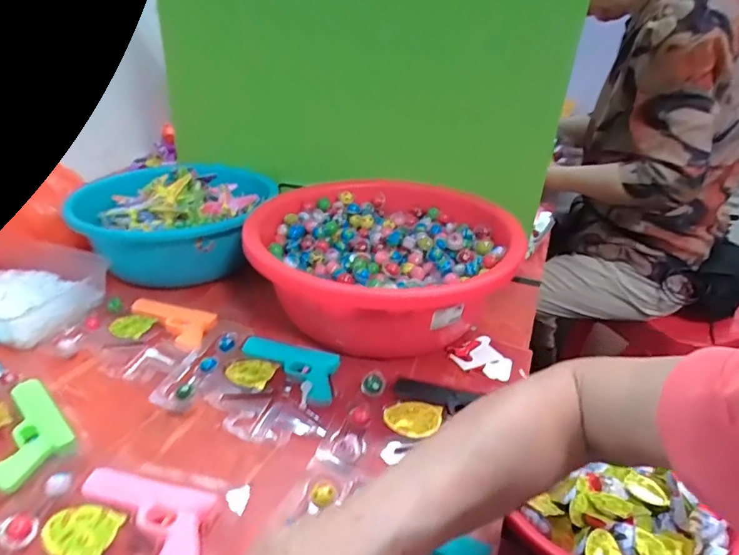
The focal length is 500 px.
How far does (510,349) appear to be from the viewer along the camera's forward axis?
1.897 feet

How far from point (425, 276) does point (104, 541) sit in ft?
1.248

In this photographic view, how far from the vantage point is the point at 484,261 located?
551 millimetres

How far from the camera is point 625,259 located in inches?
37.91

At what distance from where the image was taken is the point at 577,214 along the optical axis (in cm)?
110.8

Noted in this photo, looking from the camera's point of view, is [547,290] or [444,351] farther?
[547,290]

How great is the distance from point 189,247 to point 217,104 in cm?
27.9

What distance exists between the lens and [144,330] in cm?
55.6

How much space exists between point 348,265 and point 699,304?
0.773m

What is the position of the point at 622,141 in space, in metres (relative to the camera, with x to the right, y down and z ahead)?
(0.470, -0.252, 0.926)

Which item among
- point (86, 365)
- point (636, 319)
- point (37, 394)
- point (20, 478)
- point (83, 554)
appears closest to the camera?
point (83, 554)

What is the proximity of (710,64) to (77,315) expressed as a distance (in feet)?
3.083

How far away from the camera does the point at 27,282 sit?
0.653 meters

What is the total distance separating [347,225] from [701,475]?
1.630ft

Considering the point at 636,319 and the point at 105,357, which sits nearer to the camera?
the point at 105,357

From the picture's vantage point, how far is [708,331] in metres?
1.034

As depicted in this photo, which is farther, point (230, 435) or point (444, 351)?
point (444, 351)

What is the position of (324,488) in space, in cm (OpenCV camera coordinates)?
(-3.5, 16.3, 38.6)

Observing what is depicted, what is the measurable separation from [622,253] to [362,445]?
2.468 ft

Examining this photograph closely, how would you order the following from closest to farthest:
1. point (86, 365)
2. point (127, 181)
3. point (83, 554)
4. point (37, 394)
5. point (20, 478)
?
point (83, 554), point (20, 478), point (37, 394), point (86, 365), point (127, 181)

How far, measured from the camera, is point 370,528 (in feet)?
0.757

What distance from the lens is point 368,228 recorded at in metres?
0.669

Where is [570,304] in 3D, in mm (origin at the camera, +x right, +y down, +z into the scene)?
(406, 54, 1004)
